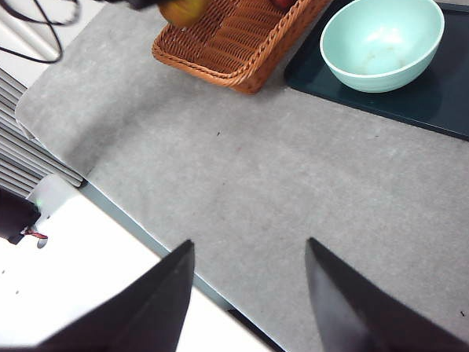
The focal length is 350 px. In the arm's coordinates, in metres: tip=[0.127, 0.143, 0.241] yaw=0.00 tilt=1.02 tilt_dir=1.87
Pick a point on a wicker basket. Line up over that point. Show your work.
Wicker basket: pixel (234, 48)
Where the gripper would land: (362, 337)
Error right in the image ≈ -0.113 m
Error up in the image ≈ 0.384 m
Image right, in the arm's axes = (cos(yaw), sin(yaw)) = (cos(0.00), sin(0.00)) = (1.000, 0.000)
Image up, in the arm's axes = (-sin(yaw), cos(yaw)) = (0.000, 1.000)
Move = error right * image right + error up * image up = -0.113 * (1.000, 0.000) + 0.384 * (0.000, 1.000) = (-0.113, 0.384) m
Goal = tip + move = (0.127, 0.143) + (-0.113, 0.384) = (0.014, 0.527) m
Distance to move = sqrt((-0.113)^2 + 0.384^2) = 0.400 m
Already lined up (within 0.02 m)? 0.400 >= 0.02, so no
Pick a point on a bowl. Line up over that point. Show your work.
Bowl: pixel (380, 41)
Where the gripper would land: (362, 337)
Error right in the image ≈ 0.076 m
Error up in the image ≈ 0.306 m
Image right, in the arm's axes = (cos(yaw), sin(yaw)) = (cos(0.00), sin(0.00)) = (1.000, 0.000)
Image up, in the arm's axes = (-sin(yaw), cos(yaw)) = (0.000, 1.000)
Move = error right * image right + error up * image up = 0.076 * (1.000, 0.000) + 0.306 * (0.000, 1.000) = (0.076, 0.306) m
Goal = tip + move = (0.127, 0.143) + (0.076, 0.306) = (0.203, 0.449) m
Distance to move = sqrt(0.076^2 + 0.306^2) = 0.315 m
Already lined up (within 0.02 m)? 0.315 >= 0.02, so no
